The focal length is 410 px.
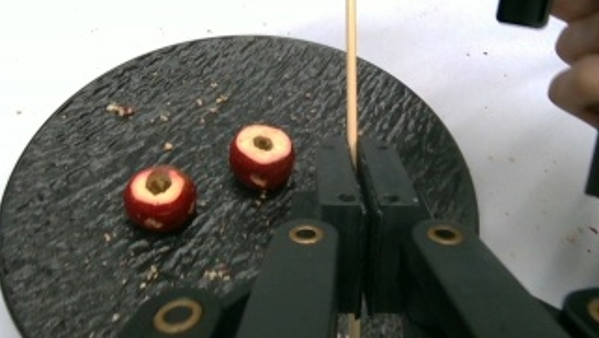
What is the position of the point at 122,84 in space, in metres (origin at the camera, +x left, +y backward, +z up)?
(0.097, -0.222, 0.046)

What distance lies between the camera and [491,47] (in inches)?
12.24

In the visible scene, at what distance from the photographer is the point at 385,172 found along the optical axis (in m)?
0.081

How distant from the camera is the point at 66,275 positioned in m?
0.157

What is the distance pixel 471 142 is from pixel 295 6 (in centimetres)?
17.9

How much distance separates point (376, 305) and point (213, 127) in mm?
164

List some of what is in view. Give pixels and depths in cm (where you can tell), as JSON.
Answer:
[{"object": "dark round plate", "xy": [62, 251], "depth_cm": 16.4}, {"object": "wooden skewer", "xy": [349, 36]}]

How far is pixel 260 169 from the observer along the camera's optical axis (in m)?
0.185

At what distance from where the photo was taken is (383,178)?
0.079 meters

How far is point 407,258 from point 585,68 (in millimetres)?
102

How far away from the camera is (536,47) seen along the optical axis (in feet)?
1.036

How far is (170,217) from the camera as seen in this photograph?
6.75 inches

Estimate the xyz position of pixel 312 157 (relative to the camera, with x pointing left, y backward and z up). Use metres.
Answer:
(-0.007, -0.215, 0.006)

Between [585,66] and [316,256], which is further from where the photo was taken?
[585,66]

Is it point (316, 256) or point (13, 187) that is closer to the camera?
point (316, 256)

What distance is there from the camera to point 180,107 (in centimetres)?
22.4

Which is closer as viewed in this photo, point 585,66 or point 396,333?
point 585,66
